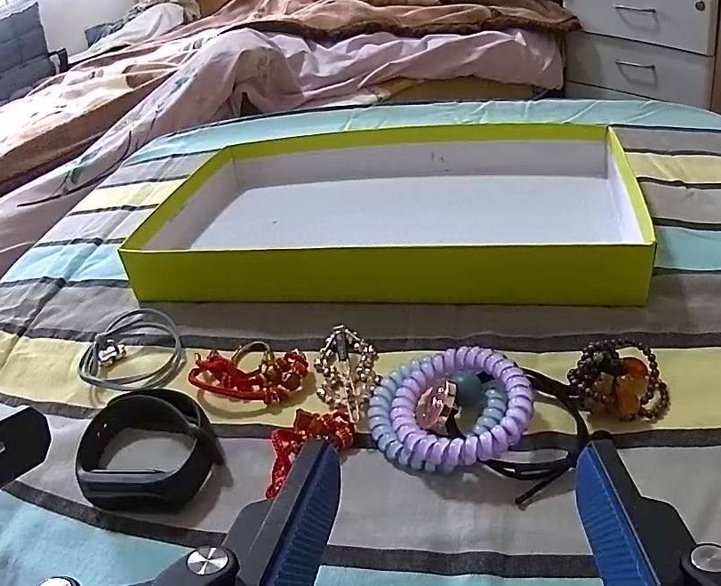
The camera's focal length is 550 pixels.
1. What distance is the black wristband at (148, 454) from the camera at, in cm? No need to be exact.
approximately 21 centimeters
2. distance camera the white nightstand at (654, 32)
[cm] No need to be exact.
approximately 99 centimeters
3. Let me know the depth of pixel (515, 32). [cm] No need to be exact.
approximately 110 centimeters
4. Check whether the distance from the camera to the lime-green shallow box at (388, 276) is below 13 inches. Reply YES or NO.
YES
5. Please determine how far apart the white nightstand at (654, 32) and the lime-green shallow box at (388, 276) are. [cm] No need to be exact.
approximately 113 centimeters
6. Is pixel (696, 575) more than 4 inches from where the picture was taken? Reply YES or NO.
NO
